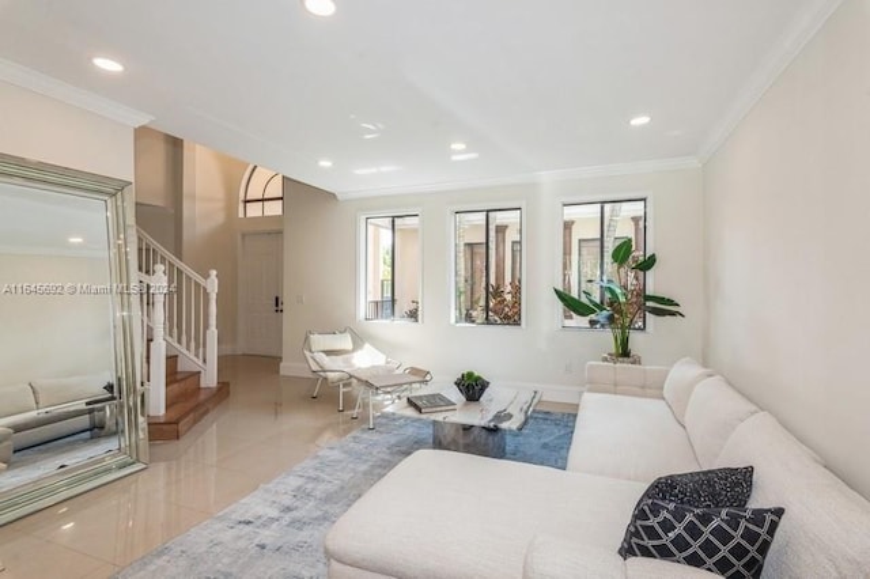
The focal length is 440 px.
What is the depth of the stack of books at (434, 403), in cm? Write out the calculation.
Edge pixels: (409, 405), (453, 401)
True size ≈ 33.3 cm
Size in pixels = √((453 − 409)² + (405 − 401)²) = 44 px
Distance from the camera = focal length × true size / size in pixels = 440 × 33.3 / 44 = 333.0 cm
